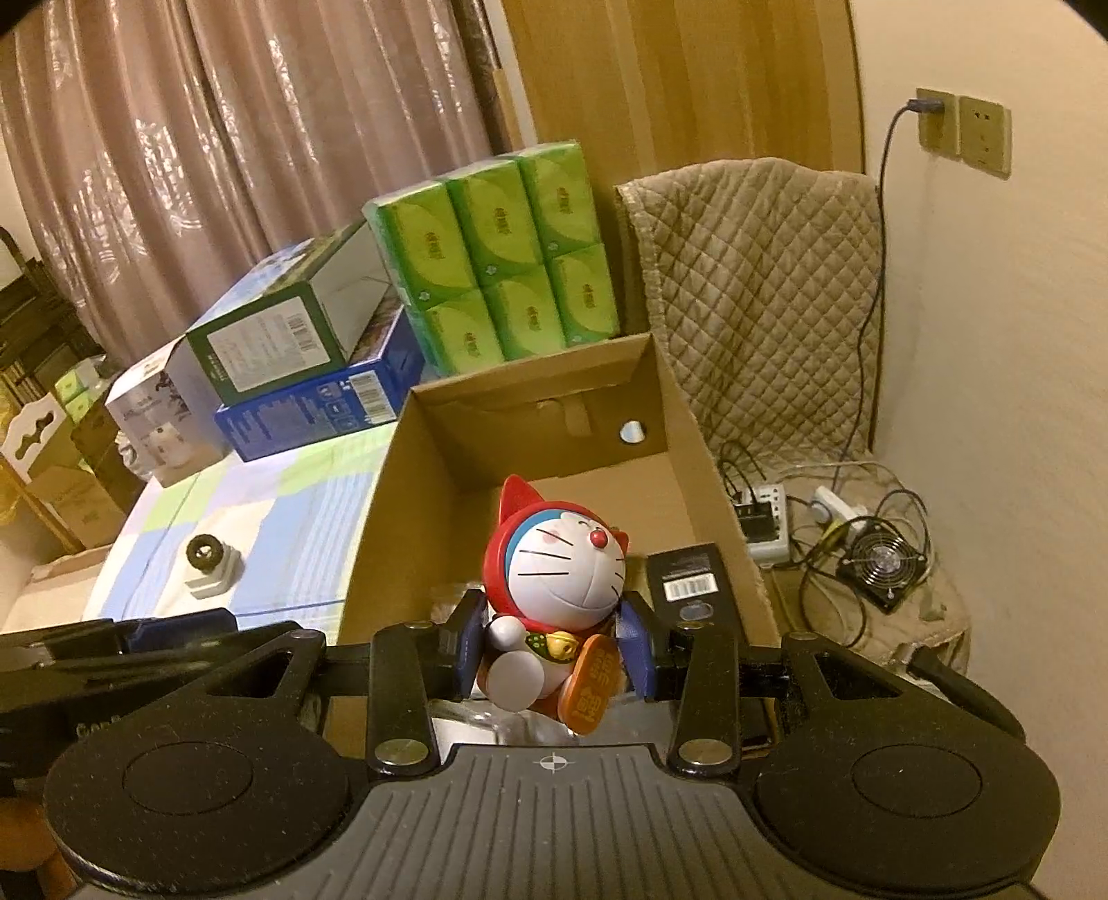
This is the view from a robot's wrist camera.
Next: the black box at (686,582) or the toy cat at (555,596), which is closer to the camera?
the toy cat
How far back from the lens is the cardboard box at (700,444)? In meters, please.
about 0.298 m
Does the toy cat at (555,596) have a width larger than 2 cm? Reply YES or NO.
YES
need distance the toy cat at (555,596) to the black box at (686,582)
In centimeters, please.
about 17.4 cm
